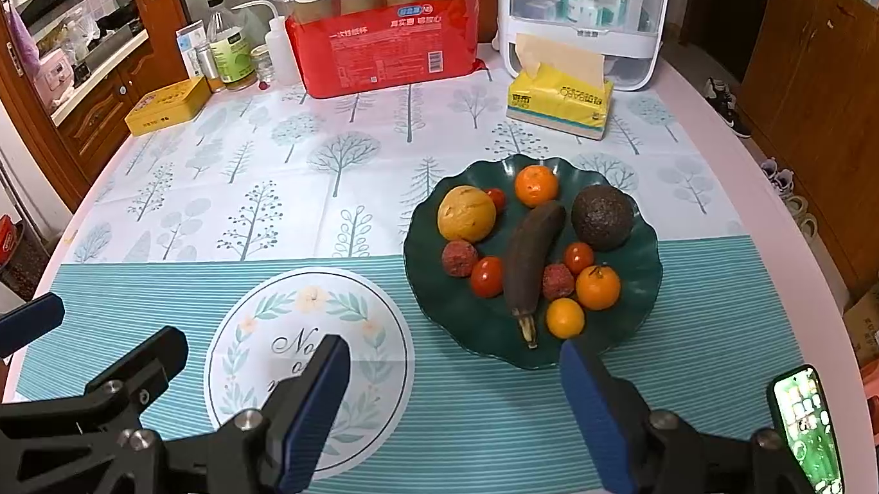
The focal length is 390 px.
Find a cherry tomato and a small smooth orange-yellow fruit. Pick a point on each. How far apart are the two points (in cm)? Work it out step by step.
Cherry tomato: pixel (486, 275), depth ≈ 32.3 cm
Small smooth orange-yellow fruit: pixel (465, 211), depth ≈ 34.5 cm
Gap in the image plane ≈ 5.7 cm
Depth gap = 34.5 - 32.3 = 2.2 cm
Total distance = sqrt(gap in the image plane^2 + depth gap^2) = sqrt(5.7^2 + 2.2^2) = 6.1 cm
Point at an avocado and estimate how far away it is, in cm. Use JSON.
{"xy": [601, 211], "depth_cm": 33.1}
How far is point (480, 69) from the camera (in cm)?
61.7
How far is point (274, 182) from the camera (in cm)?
45.7
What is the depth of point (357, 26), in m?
0.485
